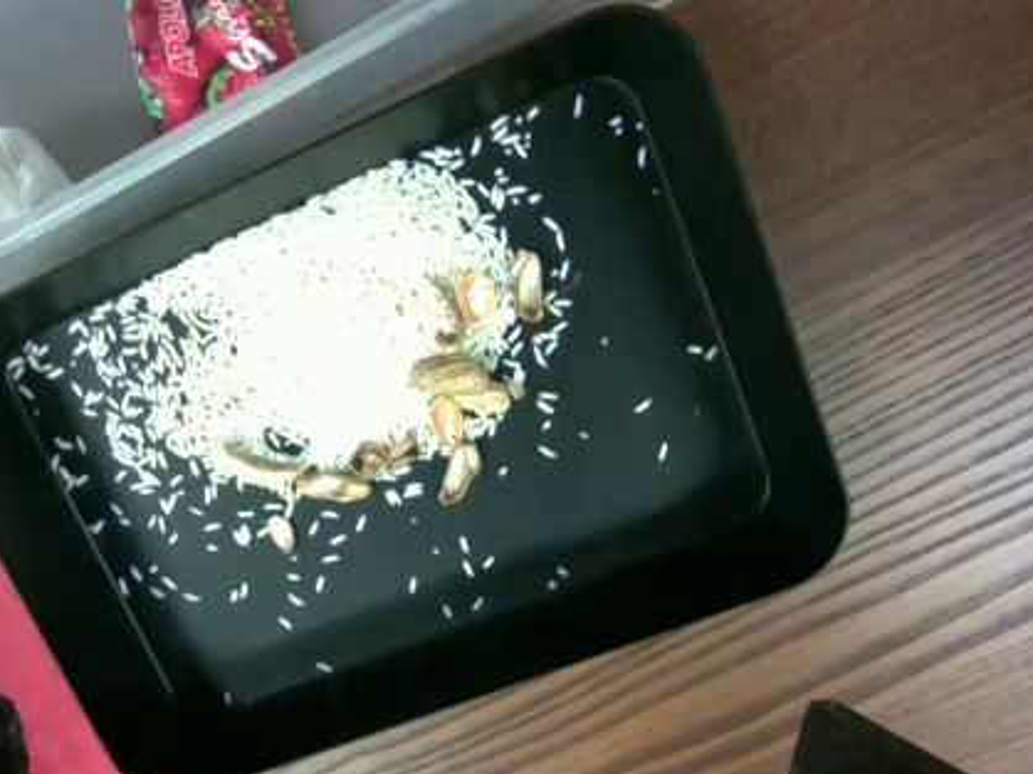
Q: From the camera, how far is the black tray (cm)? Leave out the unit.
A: 29.5
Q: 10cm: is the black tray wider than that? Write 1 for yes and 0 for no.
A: 1
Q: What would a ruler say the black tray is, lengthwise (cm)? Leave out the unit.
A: 27.2
